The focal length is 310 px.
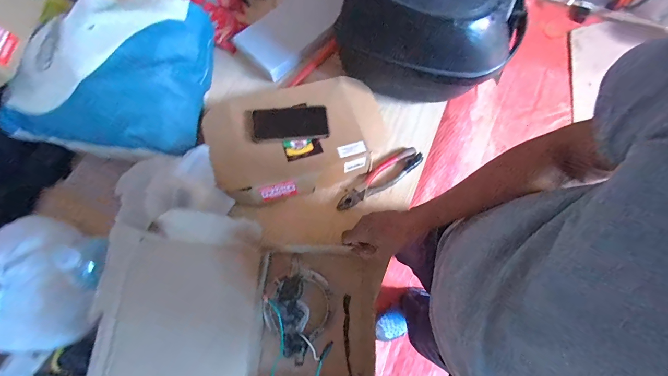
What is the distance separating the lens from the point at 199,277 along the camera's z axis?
58.0cm

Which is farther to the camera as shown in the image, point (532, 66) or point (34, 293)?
point (532, 66)

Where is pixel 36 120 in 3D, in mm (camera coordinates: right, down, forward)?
(-569, -129, 594)

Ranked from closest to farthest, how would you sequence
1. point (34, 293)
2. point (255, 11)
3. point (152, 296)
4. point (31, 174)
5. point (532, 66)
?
point (152, 296)
point (34, 293)
point (31, 174)
point (255, 11)
point (532, 66)

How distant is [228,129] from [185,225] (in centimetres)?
22.8

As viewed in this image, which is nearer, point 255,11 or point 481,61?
point 481,61

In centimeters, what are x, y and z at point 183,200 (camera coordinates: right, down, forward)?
(-28.9, 2.5, 59.6)

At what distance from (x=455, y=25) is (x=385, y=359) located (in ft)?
4.249

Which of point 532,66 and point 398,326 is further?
point 532,66

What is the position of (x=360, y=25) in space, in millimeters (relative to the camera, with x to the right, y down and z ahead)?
(52, -320, 612)

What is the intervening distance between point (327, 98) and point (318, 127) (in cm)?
7.0

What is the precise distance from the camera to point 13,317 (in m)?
0.564

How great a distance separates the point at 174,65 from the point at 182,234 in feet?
1.185

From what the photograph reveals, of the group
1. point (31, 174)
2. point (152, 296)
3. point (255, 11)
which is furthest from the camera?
point (255, 11)

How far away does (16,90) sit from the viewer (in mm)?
598

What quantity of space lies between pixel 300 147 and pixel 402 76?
10.66 inches

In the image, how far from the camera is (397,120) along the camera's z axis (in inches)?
29.79

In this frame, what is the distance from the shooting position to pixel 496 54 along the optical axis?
63.2 centimetres

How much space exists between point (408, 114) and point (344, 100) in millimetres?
178

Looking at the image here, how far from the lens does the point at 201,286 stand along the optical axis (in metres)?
0.582

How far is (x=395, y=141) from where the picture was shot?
74.0 centimetres

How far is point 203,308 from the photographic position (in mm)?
576

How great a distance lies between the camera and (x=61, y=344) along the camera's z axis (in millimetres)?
583
